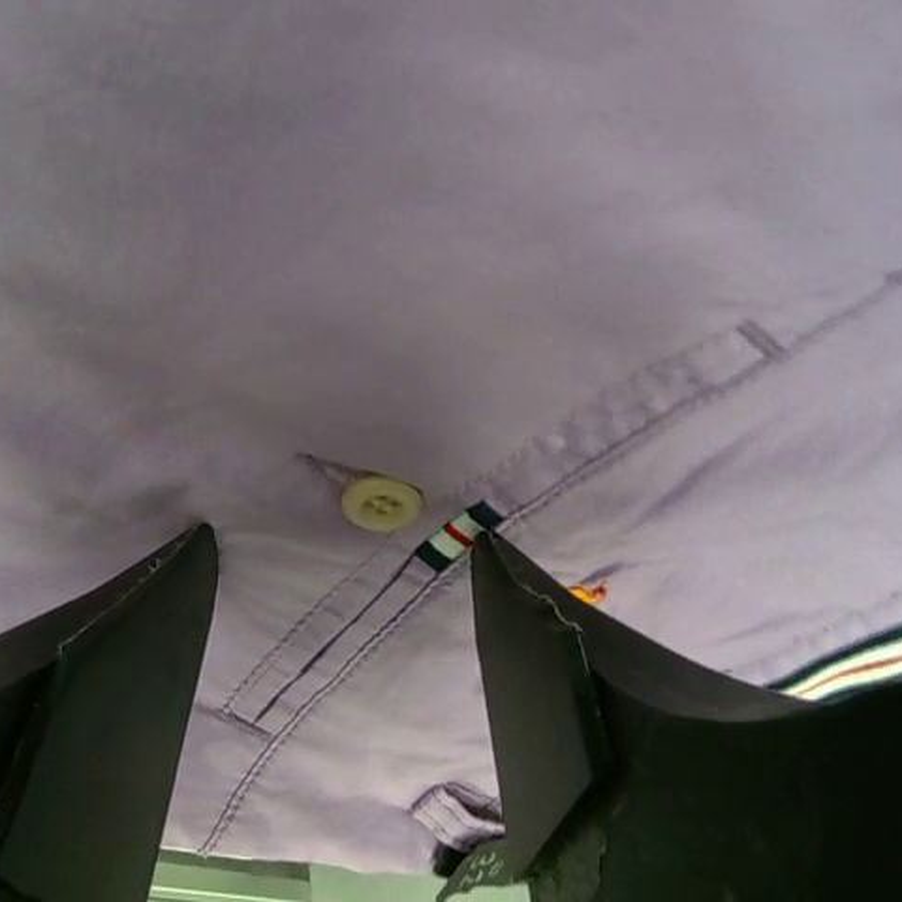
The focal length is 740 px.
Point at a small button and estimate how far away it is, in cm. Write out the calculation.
Location: (378, 502)
Edge pixels: (343, 492), (416, 516)
Span in pixels = √((416 − 343)² + (516 − 492)²) = 77 px
Real span ≈ 1.5 cm
Distance = focal length × real span / span in pixels = 740 × 1.5 / 77 = 14.4 cm
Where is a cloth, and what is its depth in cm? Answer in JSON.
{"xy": [607, 273], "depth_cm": 11.5}
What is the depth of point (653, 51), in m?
0.096
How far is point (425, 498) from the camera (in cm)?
13.7
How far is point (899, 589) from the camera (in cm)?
14.4
